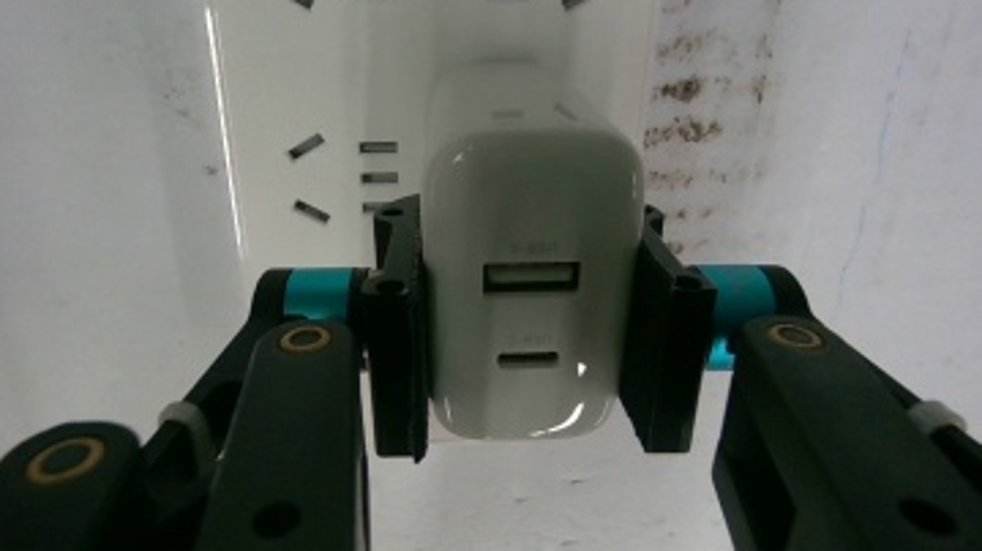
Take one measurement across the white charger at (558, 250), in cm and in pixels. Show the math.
Physical size: about 3.2 cm
Edges: (424, 250), (634, 250)
Size in pixels = 634 - 424 = 210 px
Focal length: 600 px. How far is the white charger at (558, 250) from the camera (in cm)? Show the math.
Distance from the camera = focal length * physical size / size in pixels = 600 * 3.2 / 210 = 9.1 cm
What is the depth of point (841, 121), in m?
0.16
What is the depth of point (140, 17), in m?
0.13
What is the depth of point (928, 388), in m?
0.20
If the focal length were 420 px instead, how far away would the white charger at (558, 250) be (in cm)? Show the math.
Distance from the camera = focal length * physical size / size in pixels = 420 * 3.2 / 210 = 6.4 cm
